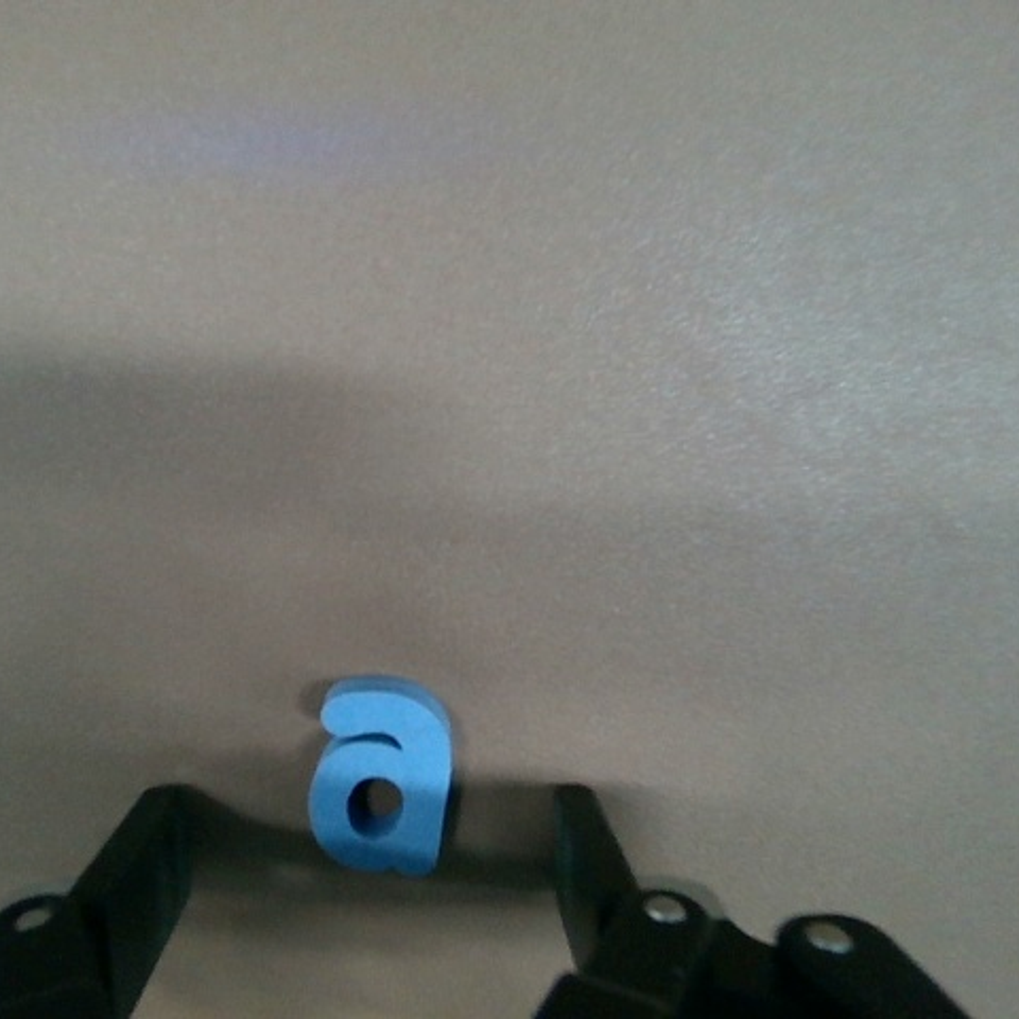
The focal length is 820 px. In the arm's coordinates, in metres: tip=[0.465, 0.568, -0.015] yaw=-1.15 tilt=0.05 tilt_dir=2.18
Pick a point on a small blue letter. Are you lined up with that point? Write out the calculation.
Small blue letter: at (391, 731)
Spot straight below the gripper: (369, 811)
Gap right in the picture ≈ 0.007 m
Gap up in the picture ≈ 0.024 m
Picture right, in the arm's axes = (cos(yaw), sin(yaw)) = (cos(-1.15), sin(-1.15)) = (0.408, -0.913)
Picture up, in the arm's axes = (-sin(yaw), cos(yaw)) = (0.913, 0.408)
Move = gap right * picture right + gap up * picture up = 0.007 * (0.408, -0.913) + 0.024 * (0.913, 0.408) = (0.025, 0.003) m
Target = tip + move = (0.465, 0.568) + (0.025, 0.003) = (0.490, 0.571) m
Length of the move = sqrt(0.025^2 + 0.003^2) = 0.025 m
Lined up (within 0.02 m)? 0.025 >= 0.02, so no
